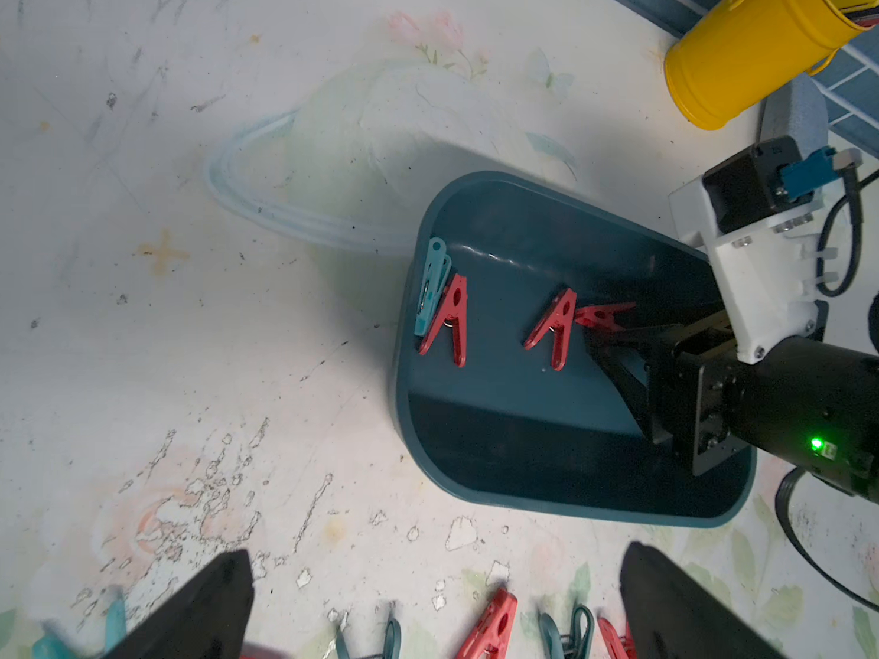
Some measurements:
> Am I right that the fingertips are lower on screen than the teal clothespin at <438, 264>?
yes
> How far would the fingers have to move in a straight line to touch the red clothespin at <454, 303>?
6.9 in
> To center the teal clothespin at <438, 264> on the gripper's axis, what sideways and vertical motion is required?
right 0.0 in and up 0.3 in
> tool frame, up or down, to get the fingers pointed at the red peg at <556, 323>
down
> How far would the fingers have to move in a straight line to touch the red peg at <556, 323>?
8.4 in
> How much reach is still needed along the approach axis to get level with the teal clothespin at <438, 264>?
6.8 in
